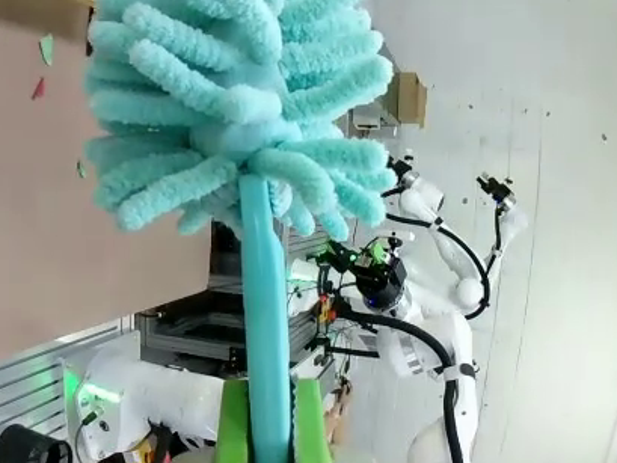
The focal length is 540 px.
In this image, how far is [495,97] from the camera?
3495 millimetres

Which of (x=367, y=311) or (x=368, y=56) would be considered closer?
(x=368, y=56)

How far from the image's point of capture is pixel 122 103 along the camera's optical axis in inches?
5.16

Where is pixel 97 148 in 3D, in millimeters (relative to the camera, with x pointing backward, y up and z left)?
(-140, 23, 57)

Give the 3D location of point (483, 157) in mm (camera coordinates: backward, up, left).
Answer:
(-3565, 513, -1188)

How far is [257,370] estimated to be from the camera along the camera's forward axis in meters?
0.123

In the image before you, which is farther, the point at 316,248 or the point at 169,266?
the point at 316,248

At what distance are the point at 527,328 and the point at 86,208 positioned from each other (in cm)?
341.9

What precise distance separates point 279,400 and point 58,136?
0.613 metres

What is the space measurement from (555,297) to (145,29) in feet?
12.360

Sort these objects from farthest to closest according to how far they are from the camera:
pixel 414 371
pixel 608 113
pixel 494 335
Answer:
pixel 494 335
pixel 608 113
pixel 414 371

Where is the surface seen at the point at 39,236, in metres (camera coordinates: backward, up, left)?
(-0.613, -0.001, 0.328)

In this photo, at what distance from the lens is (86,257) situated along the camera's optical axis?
70.7cm

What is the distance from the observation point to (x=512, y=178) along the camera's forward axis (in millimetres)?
3506

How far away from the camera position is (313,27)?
14.2 cm

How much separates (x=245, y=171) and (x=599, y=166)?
146.65 inches

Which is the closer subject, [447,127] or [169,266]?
[169,266]

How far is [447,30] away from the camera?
355.0 cm

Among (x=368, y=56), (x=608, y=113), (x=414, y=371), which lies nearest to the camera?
(x=368, y=56)

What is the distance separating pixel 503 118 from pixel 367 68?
366.3 cm

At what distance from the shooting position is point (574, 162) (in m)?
3.340

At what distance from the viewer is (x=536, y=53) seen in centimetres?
335.8

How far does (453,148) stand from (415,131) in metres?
0.285
